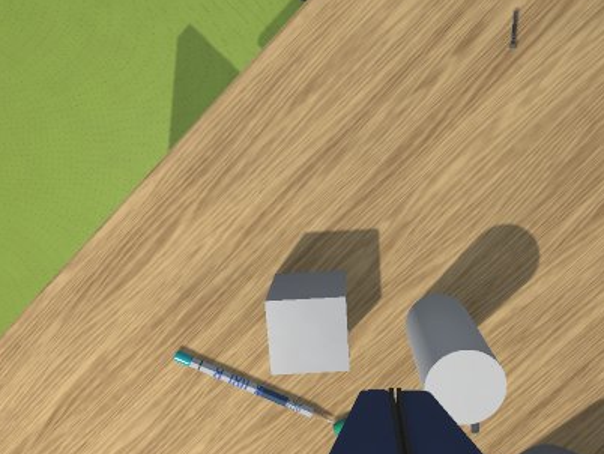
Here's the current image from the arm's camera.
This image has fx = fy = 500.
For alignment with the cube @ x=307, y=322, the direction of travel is left.
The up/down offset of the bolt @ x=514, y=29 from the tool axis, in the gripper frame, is 12.0cm up.
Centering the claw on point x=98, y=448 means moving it 19.6cm left and 17.2cm down.
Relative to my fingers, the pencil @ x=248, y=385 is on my left.
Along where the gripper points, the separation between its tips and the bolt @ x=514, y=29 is 20.8cm.
